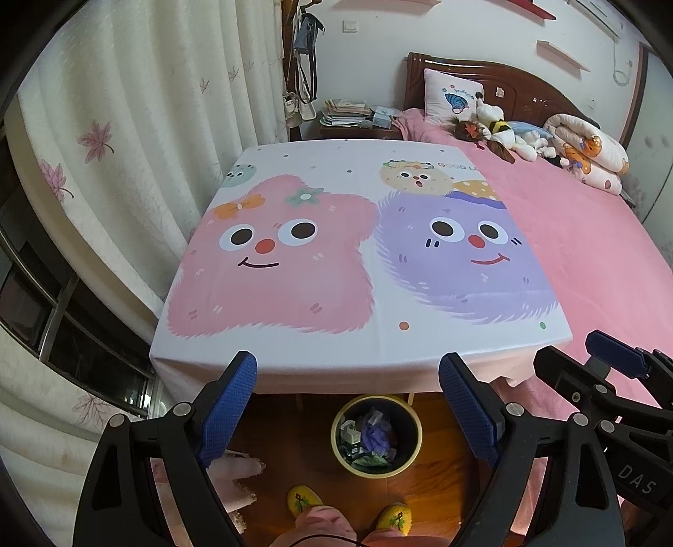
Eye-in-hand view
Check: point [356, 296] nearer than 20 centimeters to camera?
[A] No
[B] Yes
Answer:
[A] No
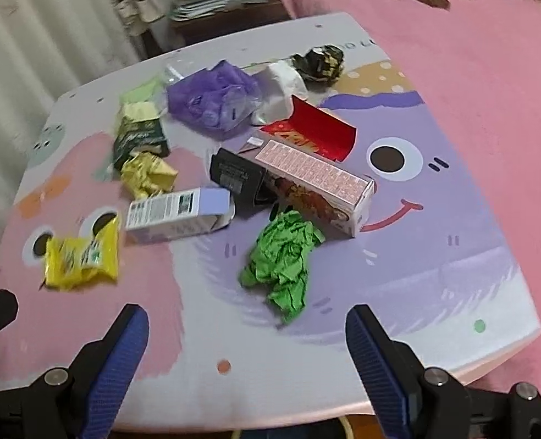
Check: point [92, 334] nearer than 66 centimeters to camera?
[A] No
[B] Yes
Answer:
[B] Yes
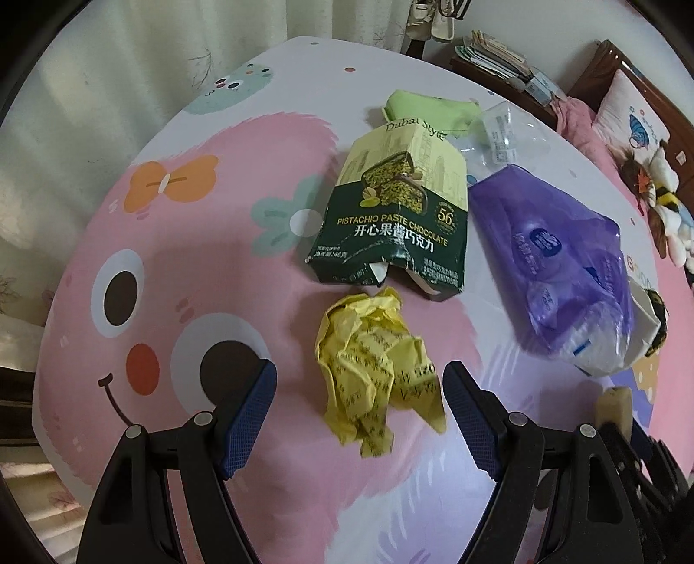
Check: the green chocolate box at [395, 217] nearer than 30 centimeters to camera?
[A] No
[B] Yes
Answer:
[B] Yes
